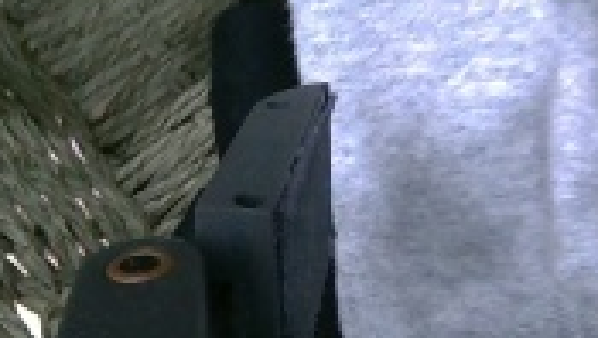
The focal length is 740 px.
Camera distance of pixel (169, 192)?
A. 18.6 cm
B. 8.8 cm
A
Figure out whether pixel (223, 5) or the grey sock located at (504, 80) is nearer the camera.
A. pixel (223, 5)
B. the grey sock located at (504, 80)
B
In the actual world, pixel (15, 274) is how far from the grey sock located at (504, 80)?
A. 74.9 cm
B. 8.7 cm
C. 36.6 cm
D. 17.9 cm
B
